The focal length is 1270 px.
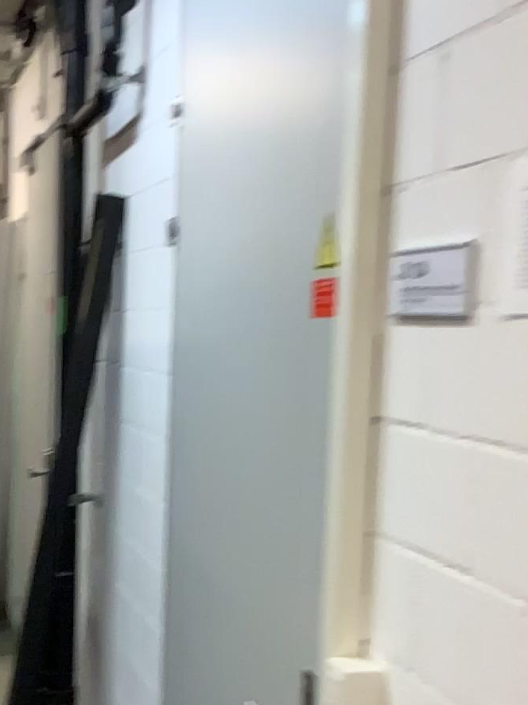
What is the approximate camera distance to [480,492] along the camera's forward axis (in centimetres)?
138

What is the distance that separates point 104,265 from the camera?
348cm

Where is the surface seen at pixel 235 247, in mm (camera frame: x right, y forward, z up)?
(-51, 2266, 184)

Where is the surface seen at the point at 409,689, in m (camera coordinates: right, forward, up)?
(0.18, 1.53, -0.41)

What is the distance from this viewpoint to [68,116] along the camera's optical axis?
398cm

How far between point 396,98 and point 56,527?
2032 millimetres

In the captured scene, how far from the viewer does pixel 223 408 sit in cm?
232

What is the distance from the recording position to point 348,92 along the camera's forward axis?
166 centimetres

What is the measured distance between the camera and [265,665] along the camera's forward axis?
6.69ft

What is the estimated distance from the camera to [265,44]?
2.13m

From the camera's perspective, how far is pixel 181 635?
2616mm

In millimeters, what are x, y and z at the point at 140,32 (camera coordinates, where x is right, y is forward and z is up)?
(-306, 3175, 783)

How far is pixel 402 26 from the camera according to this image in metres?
1.63
